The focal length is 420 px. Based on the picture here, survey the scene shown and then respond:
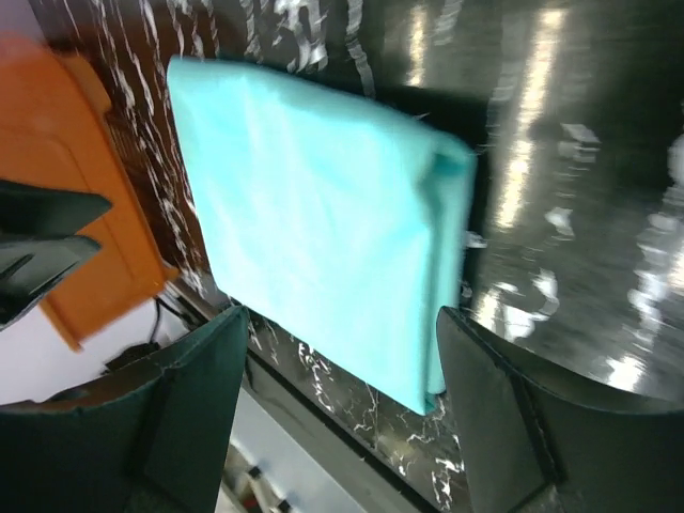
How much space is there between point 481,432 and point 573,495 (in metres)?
0.037

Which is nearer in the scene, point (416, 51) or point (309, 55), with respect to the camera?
point (416, 51)

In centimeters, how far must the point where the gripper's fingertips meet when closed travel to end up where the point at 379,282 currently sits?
8.1

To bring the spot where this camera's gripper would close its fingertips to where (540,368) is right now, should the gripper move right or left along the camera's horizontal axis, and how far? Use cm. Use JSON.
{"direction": "right", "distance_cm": 4.4}

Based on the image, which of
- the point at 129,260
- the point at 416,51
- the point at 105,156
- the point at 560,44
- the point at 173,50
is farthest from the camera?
the point at 129,260

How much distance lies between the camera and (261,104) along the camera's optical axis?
0.792 ft

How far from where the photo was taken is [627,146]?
0.140 meters

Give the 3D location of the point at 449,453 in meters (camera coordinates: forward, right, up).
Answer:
(0.318, 0.079, -0.147)

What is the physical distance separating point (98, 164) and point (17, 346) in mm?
490

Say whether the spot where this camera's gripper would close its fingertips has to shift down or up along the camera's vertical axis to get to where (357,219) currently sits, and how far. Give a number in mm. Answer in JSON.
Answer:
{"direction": "up", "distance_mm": 41}

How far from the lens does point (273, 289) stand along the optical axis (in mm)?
327

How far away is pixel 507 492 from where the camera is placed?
0.280 ft

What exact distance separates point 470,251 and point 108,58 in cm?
43.0

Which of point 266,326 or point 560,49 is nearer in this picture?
point 560,49

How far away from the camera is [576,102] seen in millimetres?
144

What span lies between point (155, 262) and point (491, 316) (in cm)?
50.1

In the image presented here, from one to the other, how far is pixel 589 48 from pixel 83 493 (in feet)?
0.566

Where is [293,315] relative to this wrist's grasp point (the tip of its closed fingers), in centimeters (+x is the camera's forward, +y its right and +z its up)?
(17.4, -3.9, -2.3)

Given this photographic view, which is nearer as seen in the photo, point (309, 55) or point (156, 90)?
point (309, 55)

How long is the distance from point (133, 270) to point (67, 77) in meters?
0.242

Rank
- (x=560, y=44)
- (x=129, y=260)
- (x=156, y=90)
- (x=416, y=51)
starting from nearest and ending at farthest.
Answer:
(x=560, y=44), (x=416, y=51), (x=156, y=90), (x=129, y=260)

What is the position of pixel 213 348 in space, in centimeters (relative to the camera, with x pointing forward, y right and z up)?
(10.8, -3.5, -2.3)

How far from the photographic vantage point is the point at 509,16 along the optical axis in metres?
0.147

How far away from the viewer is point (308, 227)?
0.253 m

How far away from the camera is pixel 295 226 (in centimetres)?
26.3

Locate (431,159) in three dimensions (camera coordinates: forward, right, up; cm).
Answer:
(16.6, 3.4, 4.0)

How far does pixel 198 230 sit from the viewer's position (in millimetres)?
482
